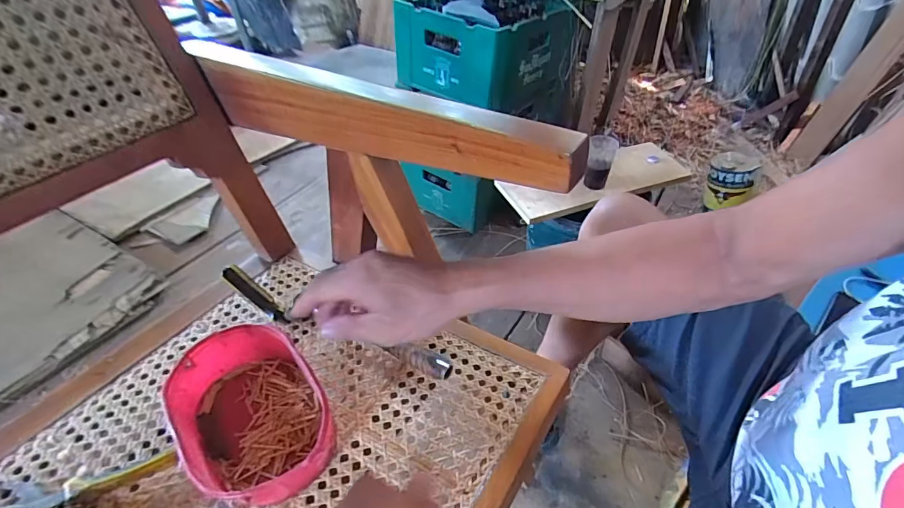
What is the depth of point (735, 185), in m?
1.381
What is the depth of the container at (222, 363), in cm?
42.6
